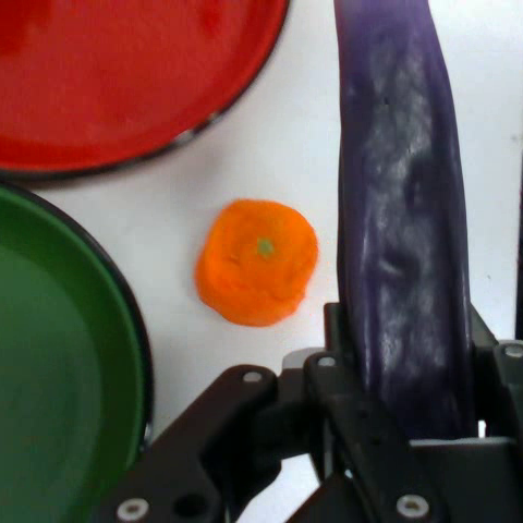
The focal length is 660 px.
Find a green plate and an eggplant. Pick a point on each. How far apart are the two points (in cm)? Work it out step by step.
Green plate: pixel (20, 361), depth ≈ 31.5 cm
Eggplant: pixel (406, 218), depth ≈ 16.5 cm
Offset in the image plane ≈ 16.8 cm
Depth offset = 31.5 − 16.5 = 15.0 cm
Total distance = √(offset in the image plane² + depth offset²) = √(16.8² + 15.0²) = 22.5 cm
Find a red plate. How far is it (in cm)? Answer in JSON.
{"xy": [108, 76], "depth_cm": 35.5}
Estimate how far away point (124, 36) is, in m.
0.361
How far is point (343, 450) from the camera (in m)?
0.110
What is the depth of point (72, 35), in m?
0.359
